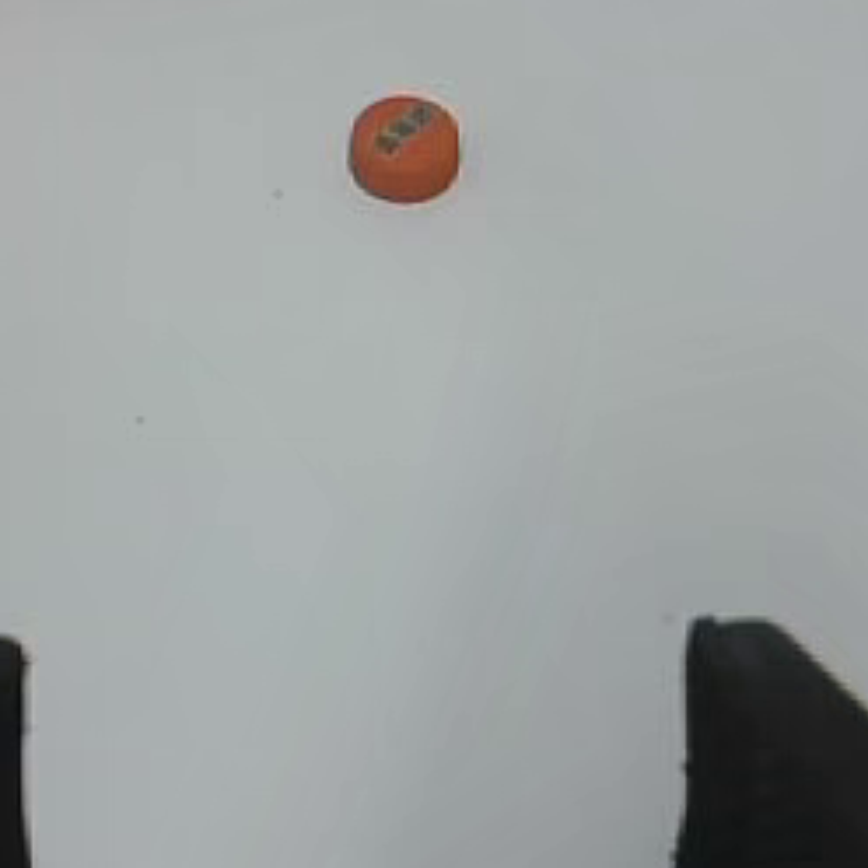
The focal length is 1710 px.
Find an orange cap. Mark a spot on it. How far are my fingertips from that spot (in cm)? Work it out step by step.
Where the fingertips would meet: at (366, 765), depth ≈ 12.1 cm
Orange cap: at (400, 138), depth ≈ 43.8 cm
Ahead = object depth - fingertip depth = 43.8 - 12.1 = 31.7 cm
Right of the fingertips ≈ 0.6 cm
Down from the fingertips ≈ -9.3 cm
Straight-line distance = √(ahead² + right² + down²) = √(31.7² + 0.6² + (-9.3)²) = 33.0 cm
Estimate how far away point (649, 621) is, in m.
0.372
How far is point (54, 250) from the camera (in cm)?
42.9
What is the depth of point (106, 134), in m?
0.454
